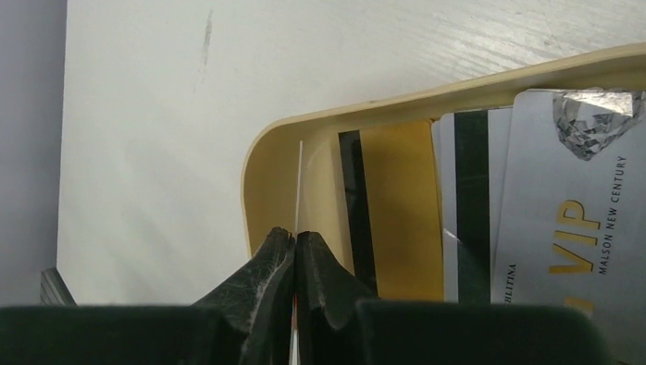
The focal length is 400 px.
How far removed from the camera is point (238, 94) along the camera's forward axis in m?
0.255

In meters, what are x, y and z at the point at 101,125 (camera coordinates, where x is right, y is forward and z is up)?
(-0.228, 0.398, 0.059)

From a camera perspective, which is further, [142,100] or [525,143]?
[142,100]

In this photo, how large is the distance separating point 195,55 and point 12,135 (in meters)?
0.385

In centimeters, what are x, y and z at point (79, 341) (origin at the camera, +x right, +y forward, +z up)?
(-2.0, 3.1, -1.3)

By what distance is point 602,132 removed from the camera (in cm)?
12.9

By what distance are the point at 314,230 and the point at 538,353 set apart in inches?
7.34

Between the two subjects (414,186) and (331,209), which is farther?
(331,209)

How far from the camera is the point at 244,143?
25.8 centimetres

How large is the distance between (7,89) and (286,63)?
44.5 centimetres

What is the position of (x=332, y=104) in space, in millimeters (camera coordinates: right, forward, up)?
(5, 209, 40)

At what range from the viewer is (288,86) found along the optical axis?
0.744 ft

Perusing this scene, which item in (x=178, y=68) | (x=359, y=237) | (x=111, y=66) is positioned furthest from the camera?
(x=111, y=66)

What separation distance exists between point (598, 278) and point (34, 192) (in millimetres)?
658

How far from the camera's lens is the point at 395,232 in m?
0.185

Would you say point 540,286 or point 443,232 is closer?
point 540,286

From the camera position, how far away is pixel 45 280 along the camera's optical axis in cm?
61.1

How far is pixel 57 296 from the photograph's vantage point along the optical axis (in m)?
0.579

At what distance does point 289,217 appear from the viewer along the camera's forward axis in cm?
21.3

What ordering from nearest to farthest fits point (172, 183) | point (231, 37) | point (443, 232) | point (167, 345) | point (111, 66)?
point (167, 345) → point (443, 232) → point (231, 37) → point (172, 183) → point (111, 66)

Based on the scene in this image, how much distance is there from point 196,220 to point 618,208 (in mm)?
263

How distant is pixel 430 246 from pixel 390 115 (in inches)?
2.32

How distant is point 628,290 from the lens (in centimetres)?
13.0
